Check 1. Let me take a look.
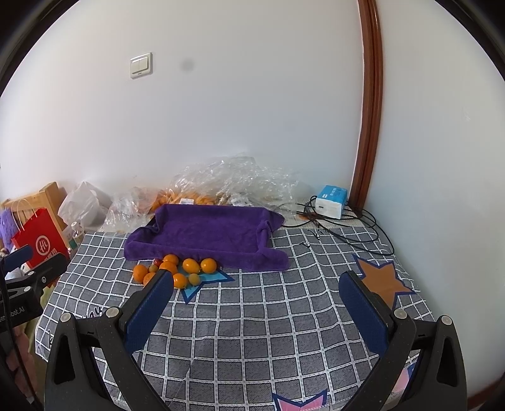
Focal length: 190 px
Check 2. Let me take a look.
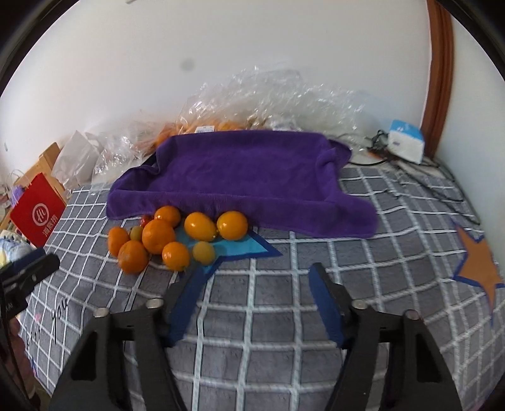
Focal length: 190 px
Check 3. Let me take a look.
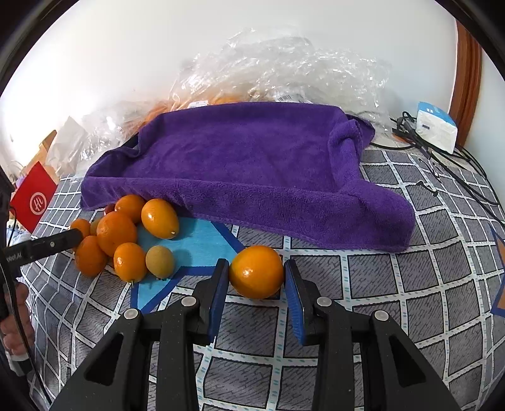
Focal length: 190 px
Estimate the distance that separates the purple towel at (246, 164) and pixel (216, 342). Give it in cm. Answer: About 17.3 centimetres
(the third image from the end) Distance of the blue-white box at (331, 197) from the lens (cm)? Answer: About 59.9 centimetres
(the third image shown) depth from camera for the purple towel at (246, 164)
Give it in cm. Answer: About 20.9 centimetres
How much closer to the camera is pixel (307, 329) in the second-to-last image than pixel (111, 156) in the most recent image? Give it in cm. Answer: 8.4 centimetres
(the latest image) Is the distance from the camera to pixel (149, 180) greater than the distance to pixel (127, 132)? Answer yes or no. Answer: No
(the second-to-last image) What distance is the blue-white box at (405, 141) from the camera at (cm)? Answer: About 31.0 centimetres
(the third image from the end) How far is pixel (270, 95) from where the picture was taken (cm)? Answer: About 54.9 centimetres
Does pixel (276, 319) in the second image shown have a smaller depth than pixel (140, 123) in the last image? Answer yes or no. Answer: Yes
